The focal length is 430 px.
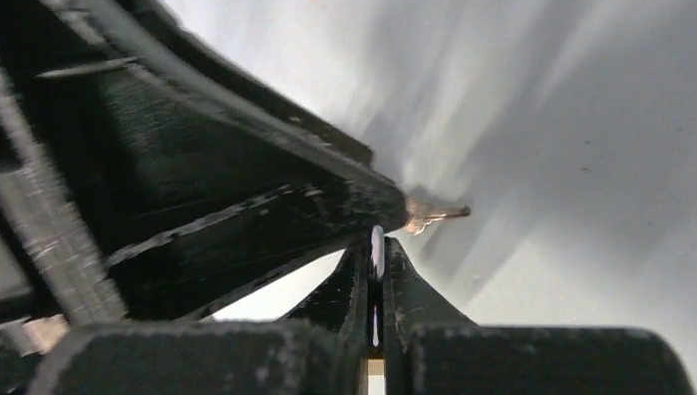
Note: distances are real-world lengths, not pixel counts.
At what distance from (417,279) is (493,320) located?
6.4 cm

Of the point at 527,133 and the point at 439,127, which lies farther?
the point at 439,127

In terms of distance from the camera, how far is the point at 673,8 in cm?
10.9

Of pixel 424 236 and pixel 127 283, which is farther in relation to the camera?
pixel 424 236

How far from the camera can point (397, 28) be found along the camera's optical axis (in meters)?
0.179

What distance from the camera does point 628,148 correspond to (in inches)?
4.66

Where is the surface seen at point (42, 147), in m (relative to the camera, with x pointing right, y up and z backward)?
(-0.057, 0.009, -0.084)

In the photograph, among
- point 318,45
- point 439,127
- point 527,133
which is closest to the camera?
point 527,133

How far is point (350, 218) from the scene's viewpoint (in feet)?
0.414

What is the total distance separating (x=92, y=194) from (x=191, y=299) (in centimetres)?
3.5

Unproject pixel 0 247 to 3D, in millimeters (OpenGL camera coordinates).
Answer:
(-70, -10, -91)

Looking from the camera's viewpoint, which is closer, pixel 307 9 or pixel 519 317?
pixel 519 317

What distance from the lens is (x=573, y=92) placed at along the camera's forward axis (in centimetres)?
12.9

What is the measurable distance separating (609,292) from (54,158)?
0.472ft

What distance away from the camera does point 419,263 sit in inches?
6.88

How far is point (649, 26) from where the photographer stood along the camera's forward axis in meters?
0.113

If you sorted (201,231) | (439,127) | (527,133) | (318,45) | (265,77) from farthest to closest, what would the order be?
(265,77) > (318,45) > (439,127) > (527,133) > (201,231)

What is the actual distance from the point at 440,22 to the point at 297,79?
0.298 feet

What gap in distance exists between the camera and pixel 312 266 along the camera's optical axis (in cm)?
22.6

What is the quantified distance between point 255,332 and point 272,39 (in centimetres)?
23.5

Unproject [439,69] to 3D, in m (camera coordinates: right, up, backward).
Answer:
(0.035, 0.049, -0.165)

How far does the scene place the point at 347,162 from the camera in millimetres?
119

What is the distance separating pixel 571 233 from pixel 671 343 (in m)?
0.039
